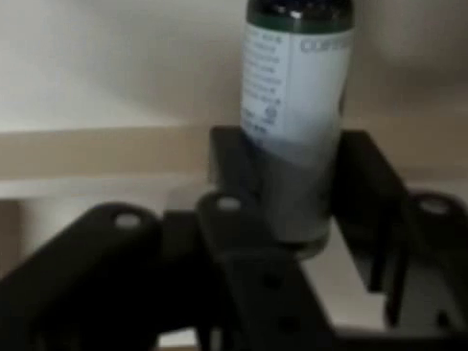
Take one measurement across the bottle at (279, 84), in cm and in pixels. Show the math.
Actual size ≈ 2.3 cm
Endpoints: (241, 81), (343, 89)
Apparent size = √((343 − 241)² + (89 − 81)²) = 102 px
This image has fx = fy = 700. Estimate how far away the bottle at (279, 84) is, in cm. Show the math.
Distance = focal length × actual size / apparent size = 700 × 2.3 / 102 = 15.8 cm
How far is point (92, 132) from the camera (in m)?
0.213
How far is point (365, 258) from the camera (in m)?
0.143
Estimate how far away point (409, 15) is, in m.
0.206
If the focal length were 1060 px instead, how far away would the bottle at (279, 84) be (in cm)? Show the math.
Distance = focal length × actual size / apparent size = 1060 × 2.3 / 102 = 23.9 cm
